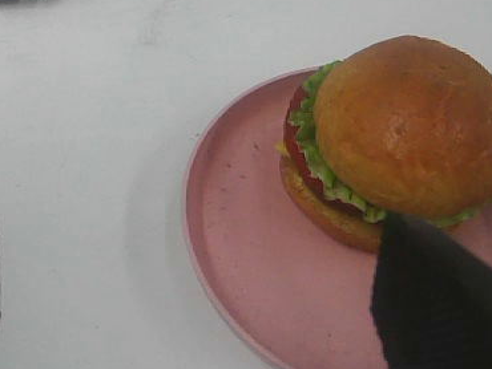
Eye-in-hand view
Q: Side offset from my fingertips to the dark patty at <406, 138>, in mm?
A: right 108mm
